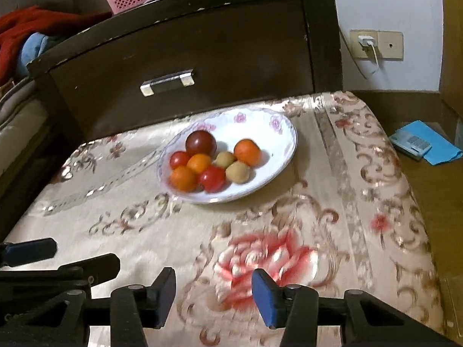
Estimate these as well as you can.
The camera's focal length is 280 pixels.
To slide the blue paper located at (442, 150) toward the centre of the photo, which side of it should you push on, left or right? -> Right.
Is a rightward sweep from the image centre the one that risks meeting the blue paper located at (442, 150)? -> Yes.
